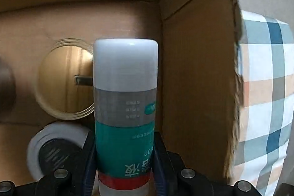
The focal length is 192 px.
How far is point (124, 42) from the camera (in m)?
0.083
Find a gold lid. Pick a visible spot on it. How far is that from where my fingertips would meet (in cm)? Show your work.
Where the fingertips would meet: at (123, 141), depth ≈ 12.9 cm
Gold lid: at (63, 79), depth ≈ 15.0 cm
Ahead = object depth − fingertip depth = 15.0 − 12.9 = 2.1 cm
Right of the fingertips ≈ -4.9 cm
Down from the fingertips ≈ -4.4 cm
Total distance = √(ahead² + right² + down²) = √(2.1² + (-4.9)² + (-4.4)²) = 6.9 cm
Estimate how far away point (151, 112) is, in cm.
9.4
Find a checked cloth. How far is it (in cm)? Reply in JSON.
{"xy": [267, 94], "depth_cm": 20.2}
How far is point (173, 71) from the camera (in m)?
0.155
